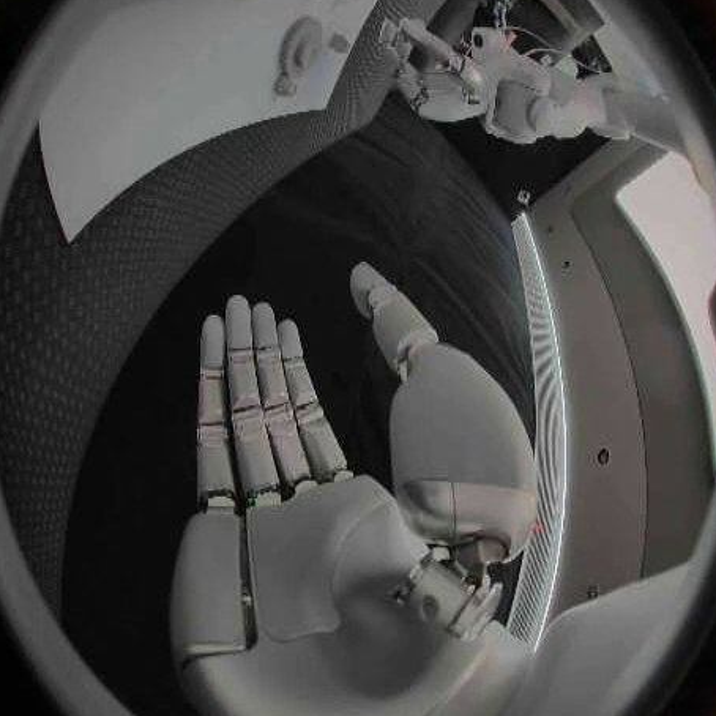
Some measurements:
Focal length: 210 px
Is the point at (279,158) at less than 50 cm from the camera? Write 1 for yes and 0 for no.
1
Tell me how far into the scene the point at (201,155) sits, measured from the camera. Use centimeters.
13 cm
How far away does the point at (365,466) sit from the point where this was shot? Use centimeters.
57 cm
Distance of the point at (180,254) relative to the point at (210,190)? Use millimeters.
69 mm
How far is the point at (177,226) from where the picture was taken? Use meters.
0.16 m
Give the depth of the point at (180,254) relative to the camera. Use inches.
7 in
